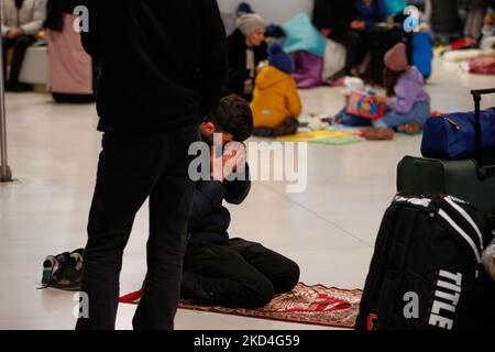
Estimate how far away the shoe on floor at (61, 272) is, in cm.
566.3
